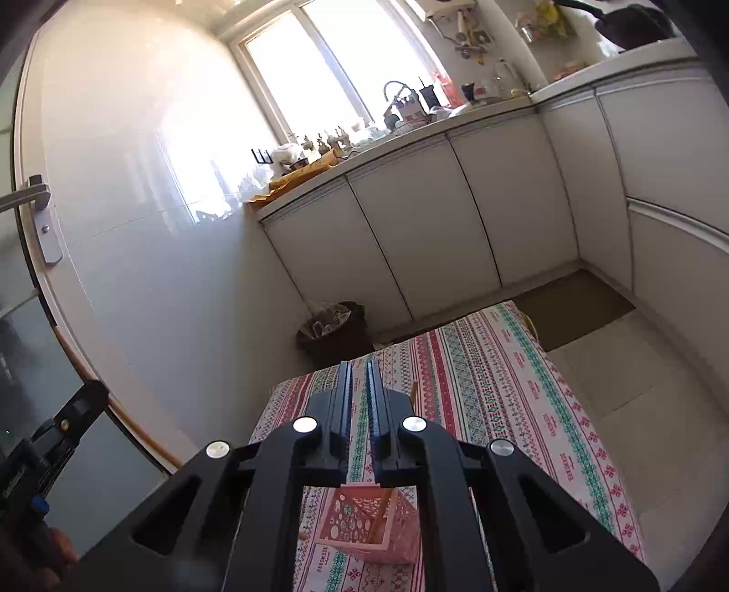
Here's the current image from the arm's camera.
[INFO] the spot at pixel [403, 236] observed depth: 41 inches.
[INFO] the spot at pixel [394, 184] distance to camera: 37 inches.
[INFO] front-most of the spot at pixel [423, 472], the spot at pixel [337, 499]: The spot at pixel [423, 472].
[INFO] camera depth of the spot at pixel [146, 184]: 23 inches.
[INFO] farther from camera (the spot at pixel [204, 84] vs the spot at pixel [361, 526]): The spot at pixel [204, 84].
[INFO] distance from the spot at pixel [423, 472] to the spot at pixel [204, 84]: 64 inches.
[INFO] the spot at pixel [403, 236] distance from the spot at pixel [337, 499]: 36 inches.
